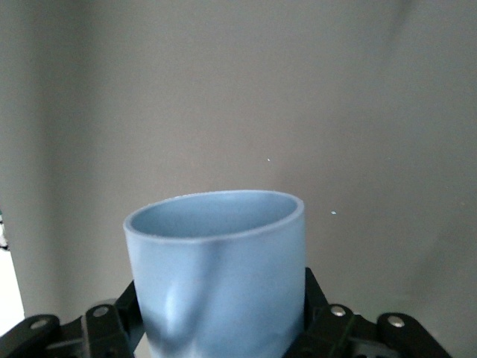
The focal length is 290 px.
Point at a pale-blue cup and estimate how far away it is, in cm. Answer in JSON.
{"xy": [218, 256], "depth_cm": 9.3}
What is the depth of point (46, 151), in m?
0.512
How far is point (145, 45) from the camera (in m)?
0.420
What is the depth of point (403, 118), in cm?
44.4
